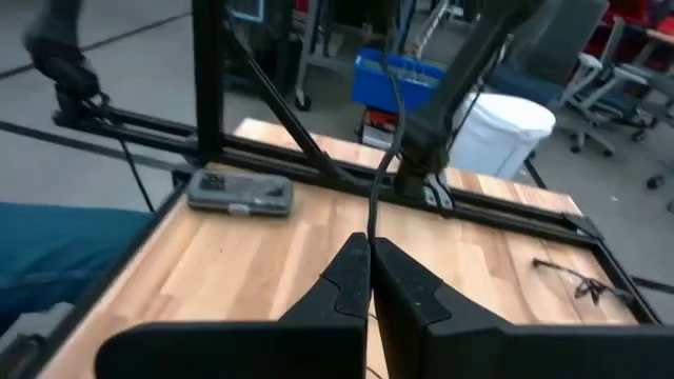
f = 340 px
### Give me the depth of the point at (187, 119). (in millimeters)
2127 mm, roughly.

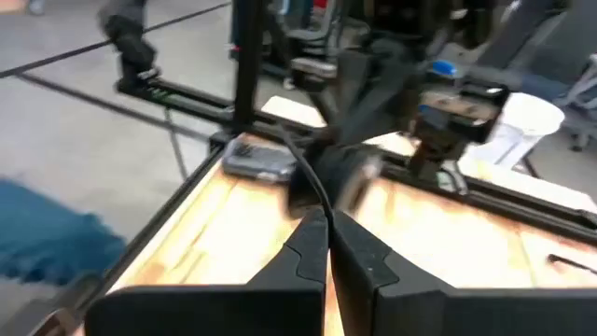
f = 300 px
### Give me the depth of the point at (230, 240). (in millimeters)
405 mm, roughly.

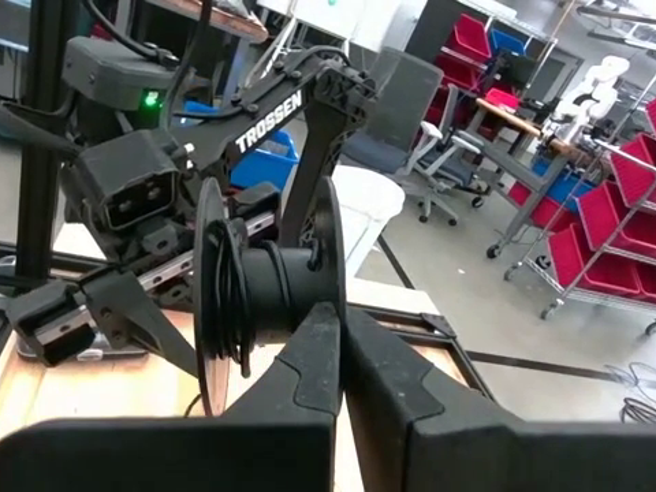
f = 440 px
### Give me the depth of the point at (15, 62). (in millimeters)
2016 mm, roughly.

